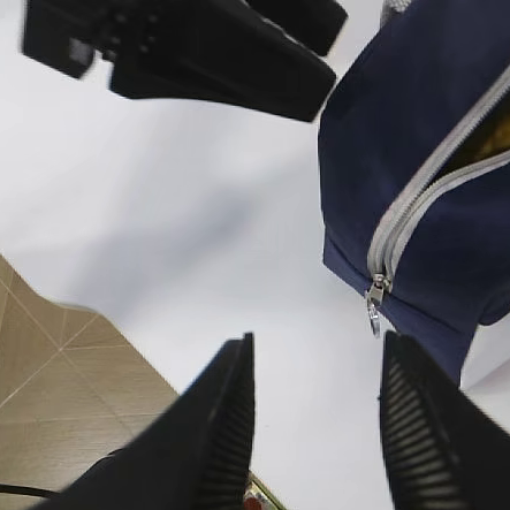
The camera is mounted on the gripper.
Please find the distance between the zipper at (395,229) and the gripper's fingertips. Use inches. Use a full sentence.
From the end effector fingertips to the zipper at (395,229) it is 5 inches.
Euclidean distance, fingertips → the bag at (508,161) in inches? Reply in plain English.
Straight-line range from the fingertips to the bag at (508,161): 5 inches.
